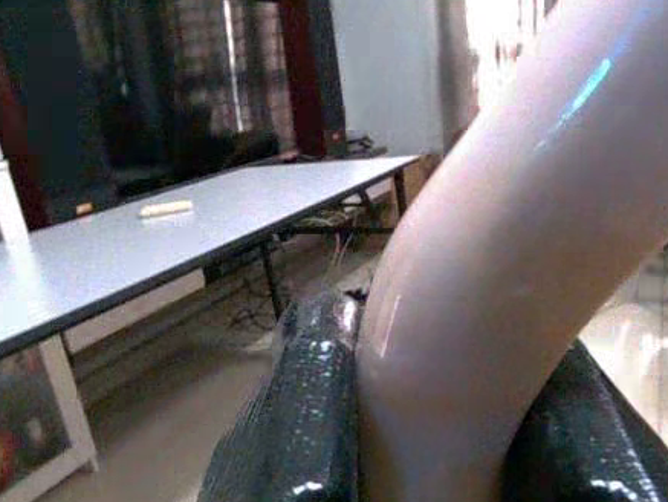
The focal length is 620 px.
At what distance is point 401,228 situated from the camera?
0.070m

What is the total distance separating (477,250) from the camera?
0.058m

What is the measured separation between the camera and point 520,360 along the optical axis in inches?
2.40

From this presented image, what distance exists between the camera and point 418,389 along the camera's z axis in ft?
0.212

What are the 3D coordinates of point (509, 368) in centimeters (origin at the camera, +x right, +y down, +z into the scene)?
(1.8, 1.2, 6.1)

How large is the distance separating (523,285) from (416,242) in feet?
0.040

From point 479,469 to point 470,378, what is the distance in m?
0.012

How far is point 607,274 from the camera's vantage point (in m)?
0.061

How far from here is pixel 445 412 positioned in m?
0.065

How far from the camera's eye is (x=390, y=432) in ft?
0.220

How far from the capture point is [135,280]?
89.7cm

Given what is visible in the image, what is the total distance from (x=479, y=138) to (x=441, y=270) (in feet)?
0.047

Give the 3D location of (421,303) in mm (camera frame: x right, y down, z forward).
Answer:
(9, 5, 62)

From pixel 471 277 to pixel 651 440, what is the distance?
2.7 centimetres

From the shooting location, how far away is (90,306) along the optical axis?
2.748 feet

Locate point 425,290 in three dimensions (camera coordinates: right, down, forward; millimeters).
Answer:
(9, 4, 61)
